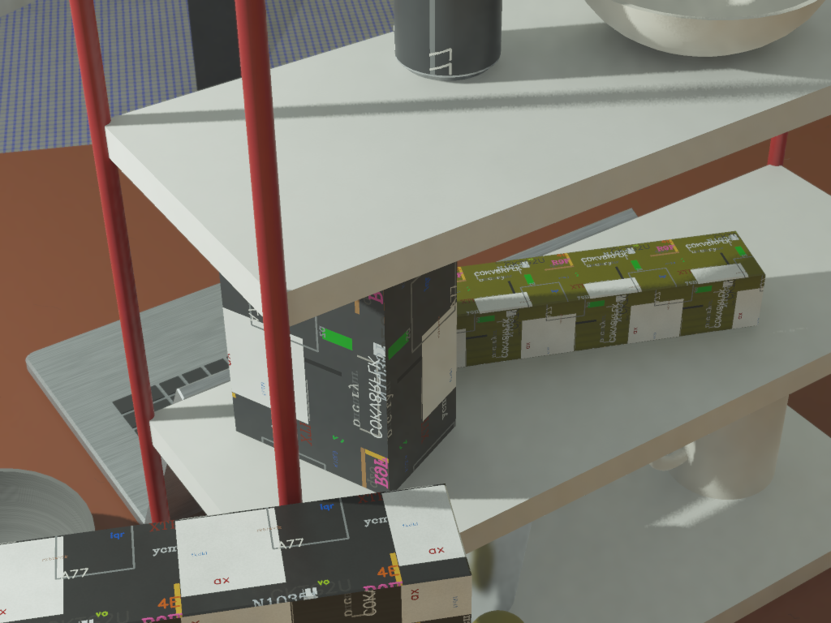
Which is the more faraway one, the box located at (605, 298) or the surface at (3, 361)?
surface at (3, 361)
Say the depth of the surface at (715, 599). I need it in inches.
37.8
What is the depth value of the surface at (56, 496)? I need it in inches.
39.5
What's the z-distance of the surface at (518, 442) from the camera? I need it in inches.
31.8
If I'm looking through this camera, how far away is the surface at (32, 528)? I need it in inches.
39.9
